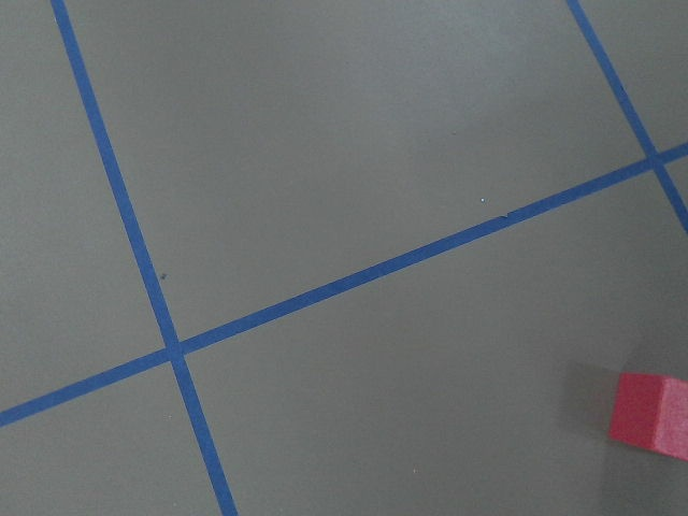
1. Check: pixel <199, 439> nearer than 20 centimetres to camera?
no
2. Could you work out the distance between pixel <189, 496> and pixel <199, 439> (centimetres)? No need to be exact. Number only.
4
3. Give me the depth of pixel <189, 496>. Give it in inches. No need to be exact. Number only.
14
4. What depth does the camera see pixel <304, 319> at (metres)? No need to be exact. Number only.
0.37
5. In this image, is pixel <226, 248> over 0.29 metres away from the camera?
yes
